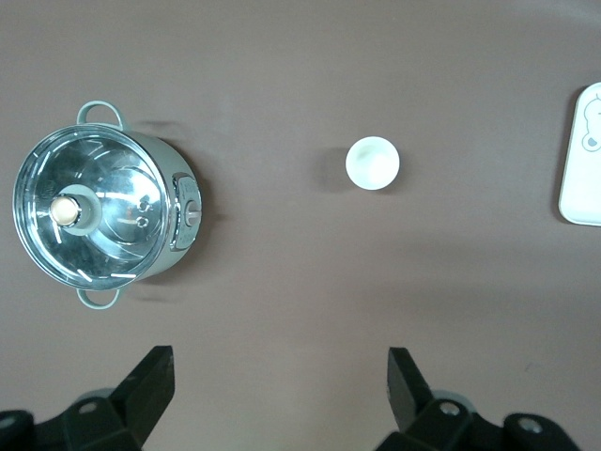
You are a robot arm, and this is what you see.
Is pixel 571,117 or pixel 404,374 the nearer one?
Pixel 404,374.
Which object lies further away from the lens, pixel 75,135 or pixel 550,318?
Pixel 550,318.
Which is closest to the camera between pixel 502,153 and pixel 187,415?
Pixel 502,153.
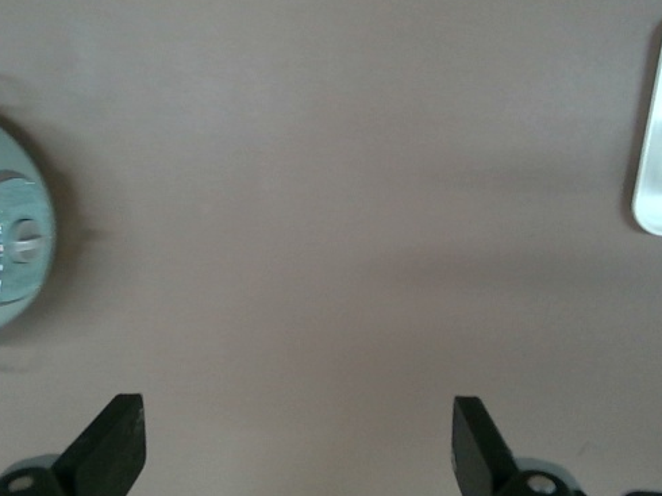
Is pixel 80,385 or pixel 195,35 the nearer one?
Pixel 195,35.
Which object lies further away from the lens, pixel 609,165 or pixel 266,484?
Pixel 266,484.
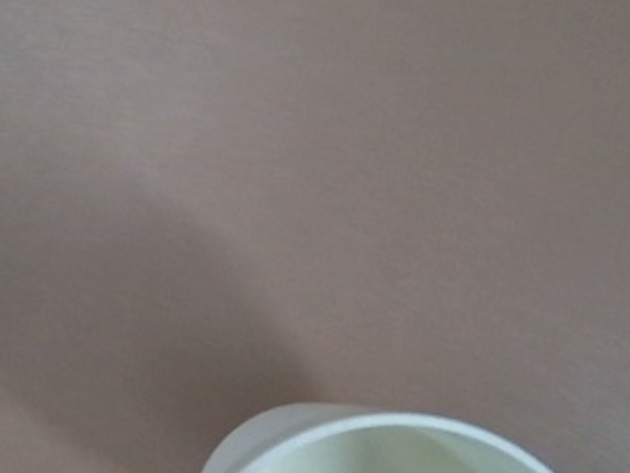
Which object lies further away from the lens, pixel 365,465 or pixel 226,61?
Pixel 226,61.
